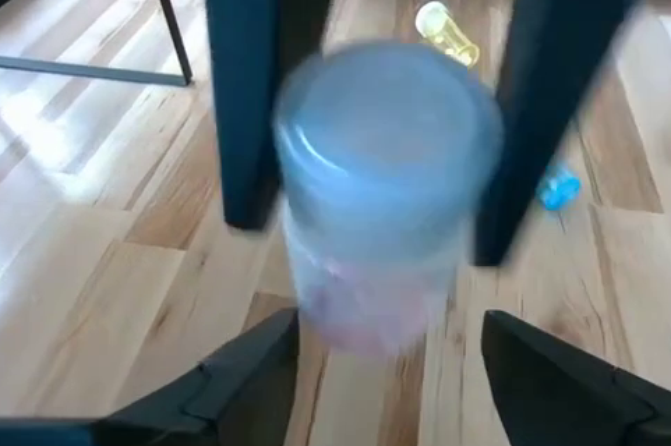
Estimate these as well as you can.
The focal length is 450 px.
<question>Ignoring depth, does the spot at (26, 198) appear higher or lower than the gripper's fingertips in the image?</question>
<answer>Higher.</answer>
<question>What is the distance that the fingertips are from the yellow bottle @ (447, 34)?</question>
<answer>0.322 m.</answer>
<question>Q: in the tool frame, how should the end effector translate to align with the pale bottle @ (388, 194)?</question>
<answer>0.005 m left, 0.040 m up.</answer>
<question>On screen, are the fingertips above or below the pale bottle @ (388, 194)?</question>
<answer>Below.</answer>
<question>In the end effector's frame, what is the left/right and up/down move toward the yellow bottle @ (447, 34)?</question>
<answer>0.059 m right, 0.098 m up.</answer>
